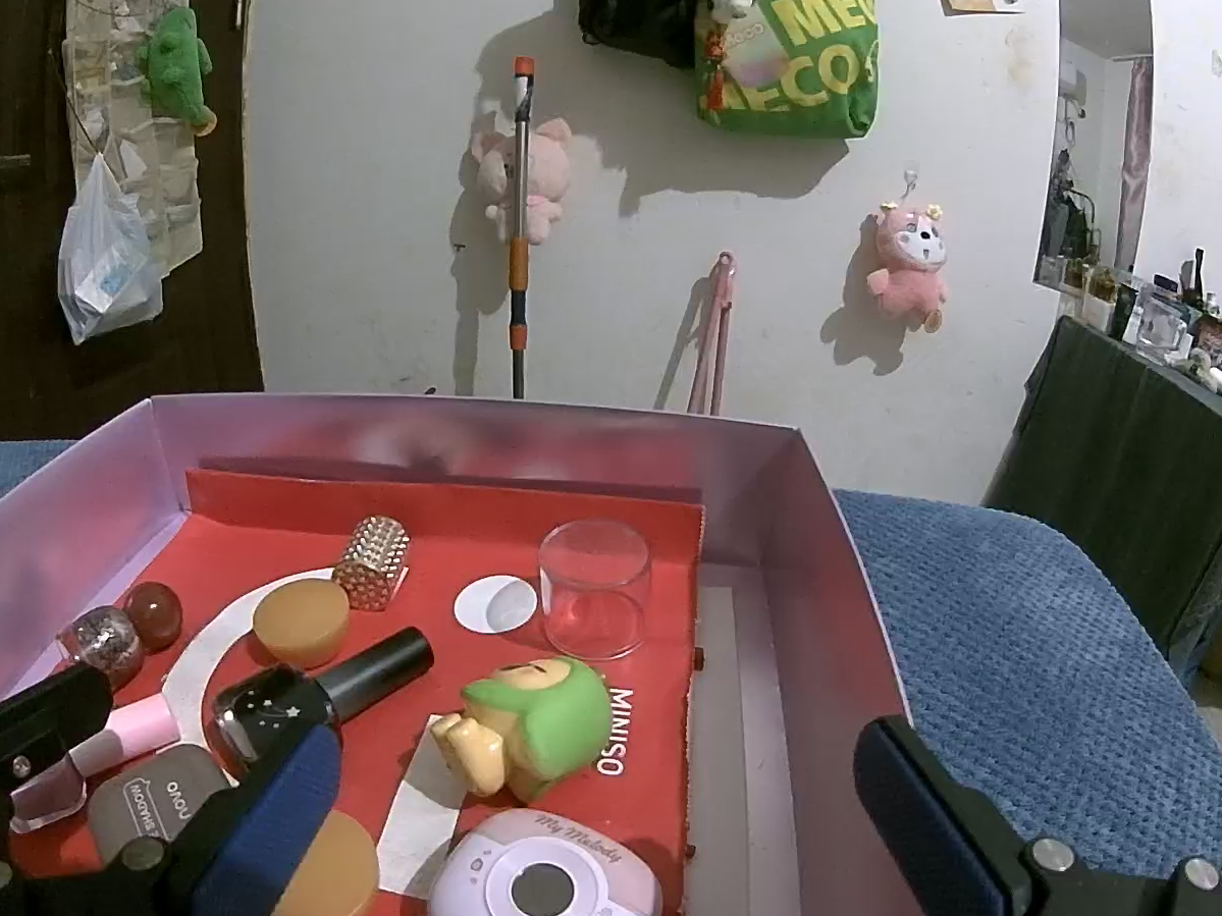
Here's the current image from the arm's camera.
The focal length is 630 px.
Checking: how far is the green figurine at (533, 720) from my camera right now? Answer in a sentence.
Answer:
The z-distance from the camera to the green figurine at (533, 720) is 15.0 cm.
gripper aperture needed for the green figurine at (533, 720)? Answer in a sentence.
Answer:
To grasp the green figurine at (533, 720), the gripper must open about 3.2 cm.
If you measured the green figurine at (533, 720) with a tape, what would you get along its longest side? Answer in a sentence.
Answer:
The overall length of the green figurine at (533, 720) works out to 4.5 cm.
Any idea how far the green bag at (799, 63) is from the green figurine at (533, 720)? Answer in a sentence.
Answer:
The distance of the green bag at (799, 63) from the green figurine at (533, 720) is about 107.9 cm.
What's the z-distance of the green bag from the camera? Answer in a sentence.
Answer:
From the lens, the green bag is about 75.4 cm away.
